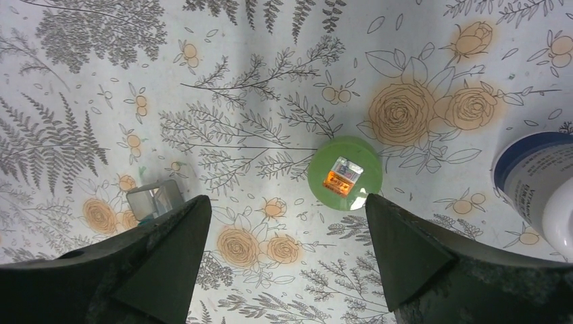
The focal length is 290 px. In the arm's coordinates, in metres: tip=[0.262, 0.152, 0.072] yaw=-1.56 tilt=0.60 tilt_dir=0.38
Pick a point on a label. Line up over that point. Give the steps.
Label: pixel (344, 172)
Going straight down, the gripper lands at: (307, 167)
Error right in the image: about 0.025 m
Error up in the image: about -0.001 m
Image right, in the arm's axes = (cos(yaw), sin(yaw)) = (cos(-1.56), sin(-1.56)) = (0.011, -1.000)
Image up, in the arm's axes = (-sin(yaw), cos(yaw)) = (1.000, 0.011)
Move = error right * image right + error up * image up = 0.025 * (0.011, -1.000) + (-0.001) * (1.000, 0.011) = (-0.001, -0.025) m
New position = tip + move = (0.262, 0.152) + (-0.001, -0.025) = (0.261, 0.127) m
Length of the move = sqrt((-0.001)^2 + (-0.025)^2) = 0.025 m
Lined up to begin with (within 0.02 m)? 0.025 >= 0.02, so no
